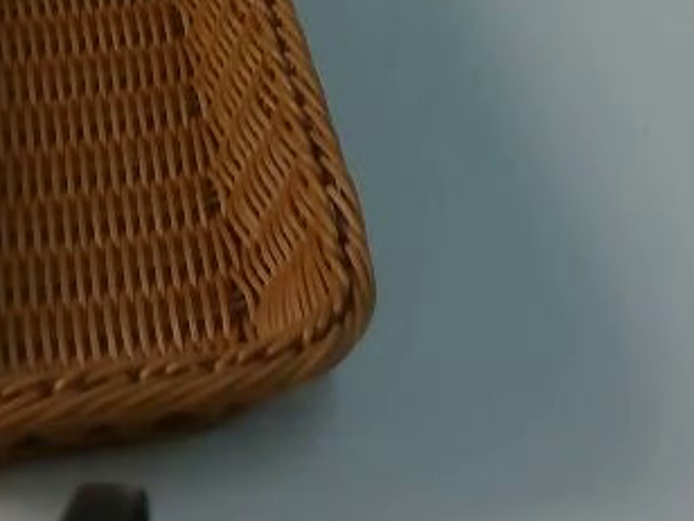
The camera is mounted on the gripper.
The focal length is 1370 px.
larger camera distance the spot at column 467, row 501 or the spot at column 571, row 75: The spot at column 571, row 75
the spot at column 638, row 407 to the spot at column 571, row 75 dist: 16 cm
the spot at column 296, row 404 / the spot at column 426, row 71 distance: 17 cm
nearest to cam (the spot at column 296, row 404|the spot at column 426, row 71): The spot at column 296, row 404
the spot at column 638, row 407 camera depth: 47 cm
